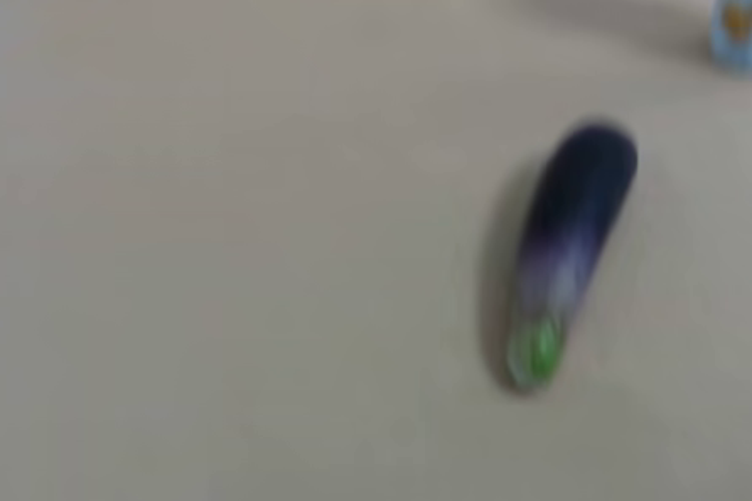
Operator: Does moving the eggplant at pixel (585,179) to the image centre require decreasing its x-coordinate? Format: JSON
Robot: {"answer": "yes"}
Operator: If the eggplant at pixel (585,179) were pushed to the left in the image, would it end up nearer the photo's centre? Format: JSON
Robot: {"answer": "yes"}
